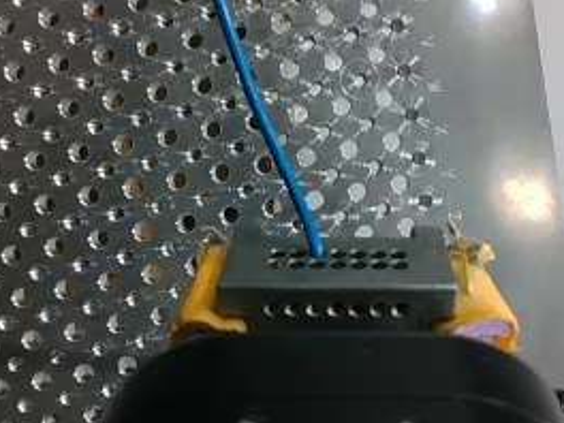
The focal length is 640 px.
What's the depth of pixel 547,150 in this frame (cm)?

Approx. 30 centimetres

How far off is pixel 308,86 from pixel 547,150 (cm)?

Approx. 12 centimetres

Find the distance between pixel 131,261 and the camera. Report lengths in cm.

Approx. 31 centimetres

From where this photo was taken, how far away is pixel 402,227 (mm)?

Approx. 308 millimetres

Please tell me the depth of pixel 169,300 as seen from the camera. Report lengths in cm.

Approx. 31 centimetres

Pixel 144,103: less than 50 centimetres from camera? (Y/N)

Y

